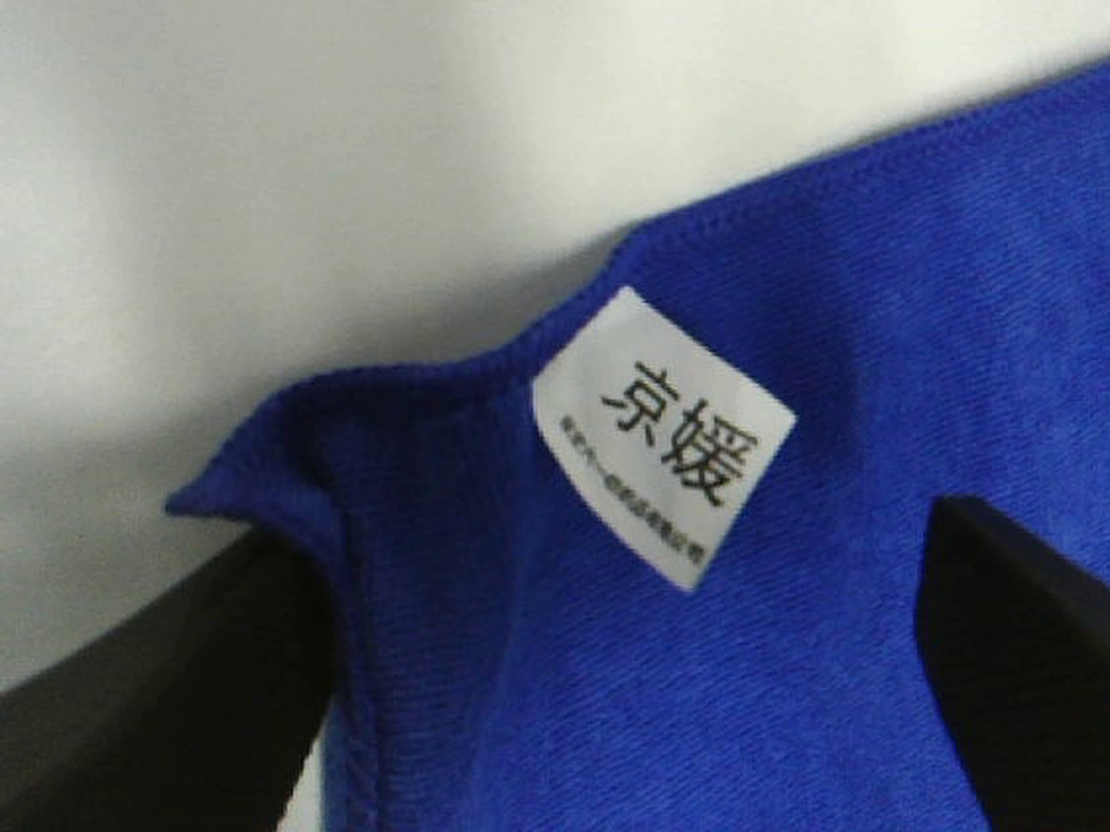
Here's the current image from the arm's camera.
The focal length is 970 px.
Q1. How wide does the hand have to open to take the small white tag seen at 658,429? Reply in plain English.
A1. The small white tag seen at 658,429 is roughly 3.3cm across.

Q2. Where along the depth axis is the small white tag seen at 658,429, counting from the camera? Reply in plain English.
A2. Seen from the camera, the small white tag seen at 658,429 lies at a depth of 13.1cm.

